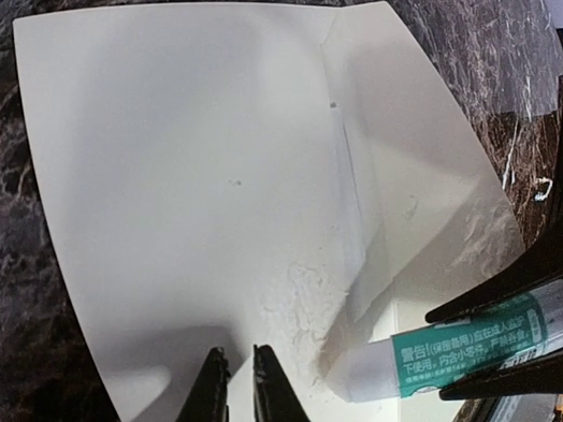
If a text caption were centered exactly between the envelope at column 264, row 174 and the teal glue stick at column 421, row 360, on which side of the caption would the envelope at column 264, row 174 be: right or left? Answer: left
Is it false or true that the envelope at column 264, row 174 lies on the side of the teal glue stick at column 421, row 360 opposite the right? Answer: true
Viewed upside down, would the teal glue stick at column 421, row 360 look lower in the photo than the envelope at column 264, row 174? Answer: no
